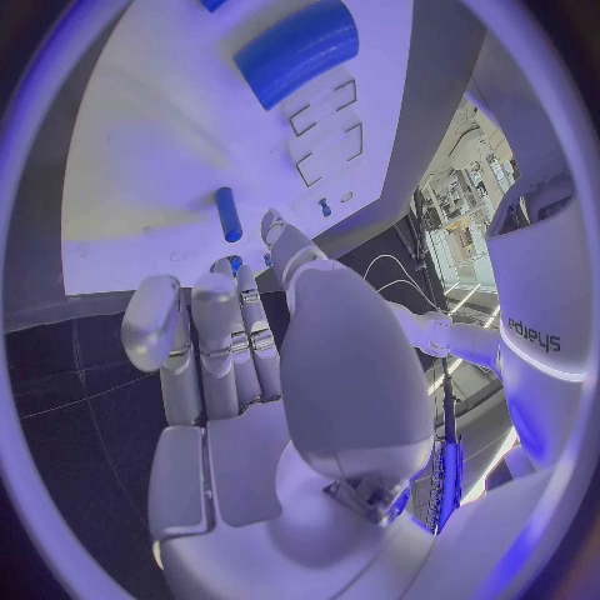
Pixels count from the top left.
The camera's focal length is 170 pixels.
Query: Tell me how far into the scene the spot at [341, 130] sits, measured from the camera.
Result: It's about 11.6 cm away.
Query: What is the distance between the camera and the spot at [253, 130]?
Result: The spot at [253, 130] sits about 10.2 cm away.
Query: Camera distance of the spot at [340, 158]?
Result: It's 14.4 cm away.
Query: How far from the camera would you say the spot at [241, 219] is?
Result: The depth is 19.8 cm.
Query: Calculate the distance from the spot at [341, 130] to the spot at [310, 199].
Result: Estimated: 10.8 cm.
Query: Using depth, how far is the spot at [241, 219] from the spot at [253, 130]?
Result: It's about 10.5 cm.
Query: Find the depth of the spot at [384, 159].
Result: 19.7 cm, roughly.
